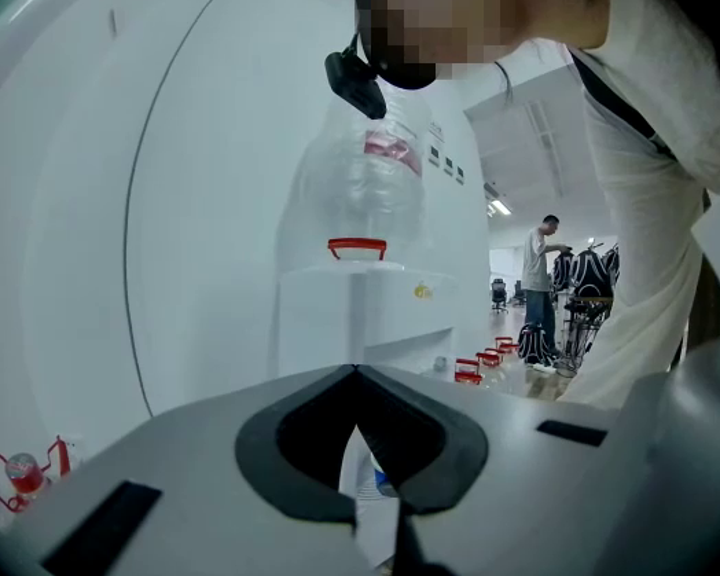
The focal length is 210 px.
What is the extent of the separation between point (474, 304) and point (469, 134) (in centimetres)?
135.5

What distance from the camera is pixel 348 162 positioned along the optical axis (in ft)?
1.19

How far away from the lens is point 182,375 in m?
0.34

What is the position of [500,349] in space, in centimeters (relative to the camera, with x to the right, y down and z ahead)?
(79.4, 37.0, 103.9)

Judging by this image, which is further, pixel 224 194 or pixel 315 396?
pixel 224 194

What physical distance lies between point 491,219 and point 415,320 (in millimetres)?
6906

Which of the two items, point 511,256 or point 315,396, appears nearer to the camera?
point 315,396

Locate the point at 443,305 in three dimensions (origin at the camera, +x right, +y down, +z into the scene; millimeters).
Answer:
(157, 36, 377)

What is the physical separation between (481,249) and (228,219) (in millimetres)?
1450

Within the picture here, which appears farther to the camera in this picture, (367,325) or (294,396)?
(367,325)

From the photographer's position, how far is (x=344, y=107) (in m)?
0.35

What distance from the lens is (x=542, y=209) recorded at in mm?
4515

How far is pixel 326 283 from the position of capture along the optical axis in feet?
1.00

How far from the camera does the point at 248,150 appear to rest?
1.273ft

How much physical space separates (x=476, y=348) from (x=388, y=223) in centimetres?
124.7

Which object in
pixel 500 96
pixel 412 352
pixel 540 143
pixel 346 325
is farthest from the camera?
pixel 540 143

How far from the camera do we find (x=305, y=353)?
1.160ft

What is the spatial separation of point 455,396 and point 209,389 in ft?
1.64

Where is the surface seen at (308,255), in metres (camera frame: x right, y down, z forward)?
(-0.114, -0.072, 0.444)

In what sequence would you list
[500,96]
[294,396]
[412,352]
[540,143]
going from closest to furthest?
[294,396] < [412,352] < [500,96] < [540,143]

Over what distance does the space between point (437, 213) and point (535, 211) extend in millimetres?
6301

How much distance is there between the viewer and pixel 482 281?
1301mm

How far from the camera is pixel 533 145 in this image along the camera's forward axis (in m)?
2.84
